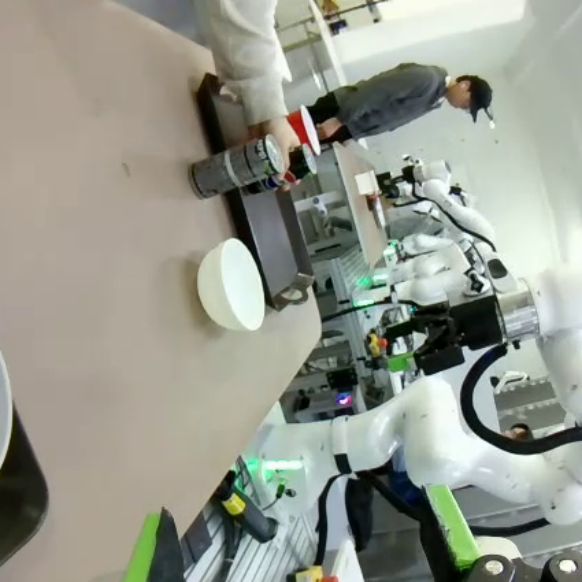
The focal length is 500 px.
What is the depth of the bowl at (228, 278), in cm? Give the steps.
Actual span ≈ 10.4 cm
Opposite edges: (217, 247), (244, 330)
Span in pixels = √((244 − 217)² + (330 − 247)²) = 87 px
Distance = focal length × actual span / span in pixels = 500 × 10.4 / 87 = 59.8 cm
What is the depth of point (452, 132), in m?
3.802
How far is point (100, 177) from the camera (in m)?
0.471
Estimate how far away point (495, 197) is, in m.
3.928
